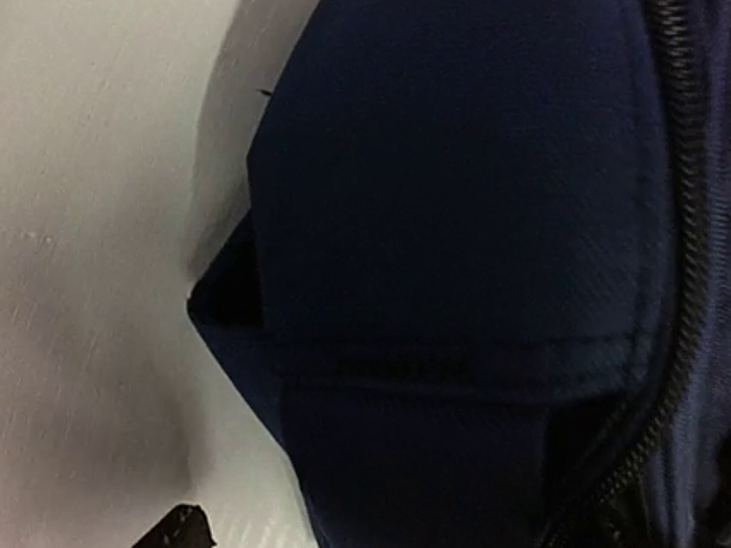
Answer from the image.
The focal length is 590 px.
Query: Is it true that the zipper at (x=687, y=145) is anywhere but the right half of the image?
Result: no
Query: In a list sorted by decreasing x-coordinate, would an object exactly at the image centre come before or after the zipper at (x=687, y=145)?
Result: after
